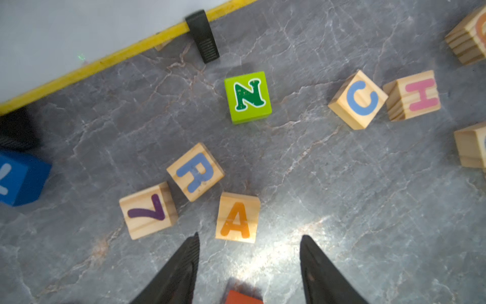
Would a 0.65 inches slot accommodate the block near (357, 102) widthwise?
No.
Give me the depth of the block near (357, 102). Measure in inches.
It's about 5.0 inches away.
